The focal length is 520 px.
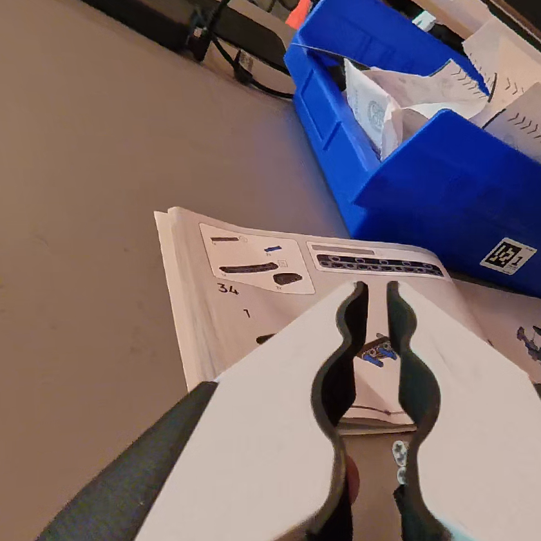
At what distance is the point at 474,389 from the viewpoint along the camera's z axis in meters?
0.086

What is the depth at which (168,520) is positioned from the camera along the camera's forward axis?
0.234ft

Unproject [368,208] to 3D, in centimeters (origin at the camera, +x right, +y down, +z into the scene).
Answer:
(6.3, -3.7, 32.7)

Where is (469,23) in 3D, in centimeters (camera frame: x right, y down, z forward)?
(17.2, -20.9, 44.3)

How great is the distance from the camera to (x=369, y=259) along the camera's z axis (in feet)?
1.000

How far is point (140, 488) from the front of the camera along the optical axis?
0.254 ft

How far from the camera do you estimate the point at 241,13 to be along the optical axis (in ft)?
1.990

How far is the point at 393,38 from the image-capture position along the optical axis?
457 millimetres

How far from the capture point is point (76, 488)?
0.517ft

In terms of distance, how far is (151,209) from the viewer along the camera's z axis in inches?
10.76

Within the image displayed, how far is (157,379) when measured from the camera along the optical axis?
0.648 ft
